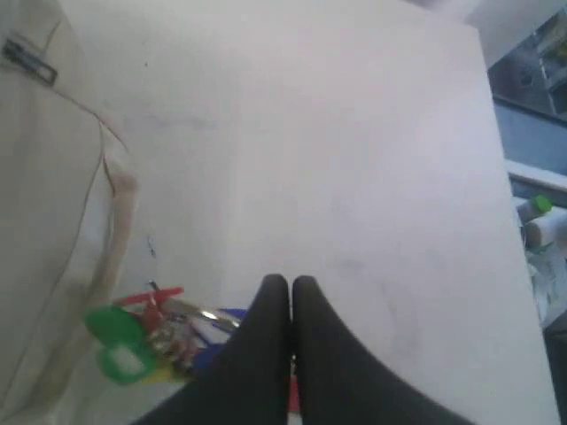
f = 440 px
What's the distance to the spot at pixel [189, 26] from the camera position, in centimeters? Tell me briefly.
The spot at pixel [189, 26] sits 41.5 centimetres from the camera.
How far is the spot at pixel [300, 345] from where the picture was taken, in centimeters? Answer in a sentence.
Judging by eye, the spot at pixel [300, 345] is 8.6 centimetres from the camera.
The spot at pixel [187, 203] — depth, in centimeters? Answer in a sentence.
Judging by eye, the spot at pixel [187, 203] is 33.3 centimetres from the camera.
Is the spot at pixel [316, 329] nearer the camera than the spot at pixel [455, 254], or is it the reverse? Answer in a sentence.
The spot at pixel [316, 329] and the spot at pixel [455, 254] differ in depth, and the closer of them is the spot at pixel [316, 329].
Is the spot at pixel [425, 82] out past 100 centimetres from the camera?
no
